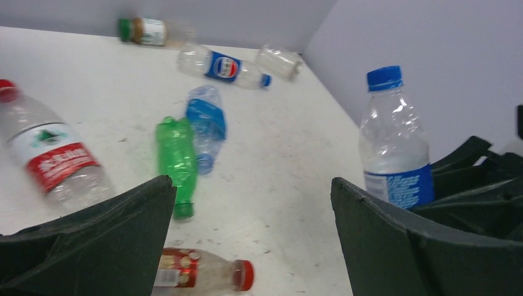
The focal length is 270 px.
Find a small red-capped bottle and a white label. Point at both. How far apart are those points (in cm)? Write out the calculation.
Small red-capped bottle: pixel (195, 272), depth ~ 31.5 cm
White label: pixel (155, 32), depth ~ 58.3 cm
Difference in the image plane ~ 43.4 cm
Depth difference = 58.3 - 31.5 = 26.8 cm
Total distance = sqrt(difference in the image plane**2 + depth difference**2) = sqrt(43.4**2 + 26.8**2) = 51.0 cm
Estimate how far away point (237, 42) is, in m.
0.786
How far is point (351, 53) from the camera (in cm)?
84.9
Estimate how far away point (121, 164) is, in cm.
41.1
